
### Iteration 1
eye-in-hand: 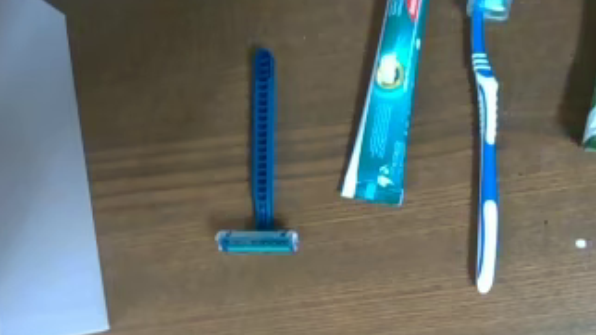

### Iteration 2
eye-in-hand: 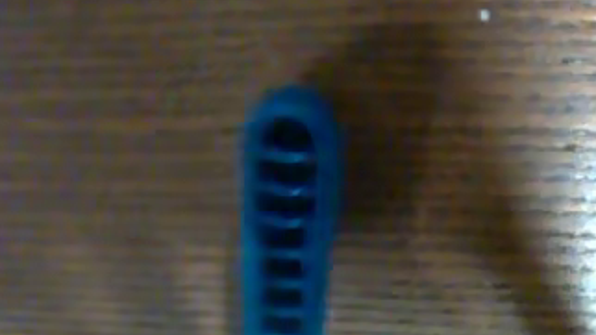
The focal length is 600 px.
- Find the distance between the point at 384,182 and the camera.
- ~80 mm
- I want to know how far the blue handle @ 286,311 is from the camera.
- ~84 mm
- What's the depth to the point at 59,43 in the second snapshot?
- ~82 mm
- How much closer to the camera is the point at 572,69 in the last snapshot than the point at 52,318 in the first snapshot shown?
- 237 mm
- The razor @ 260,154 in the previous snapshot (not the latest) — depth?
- ~348 mm
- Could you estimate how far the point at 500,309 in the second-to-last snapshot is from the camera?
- ~312 mm
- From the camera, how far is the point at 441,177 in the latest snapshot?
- ~79 mm
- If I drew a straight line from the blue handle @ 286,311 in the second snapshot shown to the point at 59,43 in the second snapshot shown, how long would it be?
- ~45 mm
